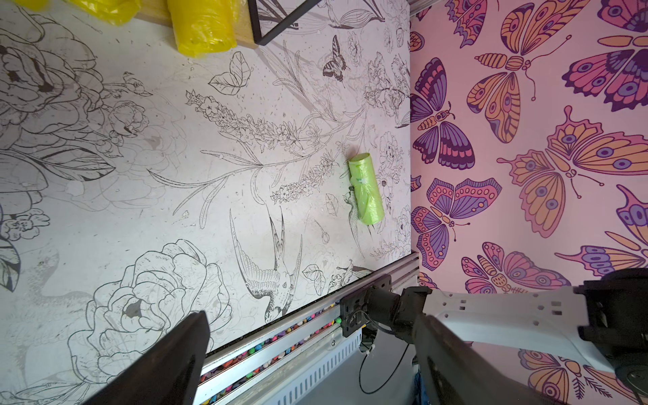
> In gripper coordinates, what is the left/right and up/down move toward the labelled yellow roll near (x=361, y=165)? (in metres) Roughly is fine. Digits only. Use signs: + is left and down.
(-0.09, 0.05)
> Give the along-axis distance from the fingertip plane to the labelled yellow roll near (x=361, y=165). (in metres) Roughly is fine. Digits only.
0.35
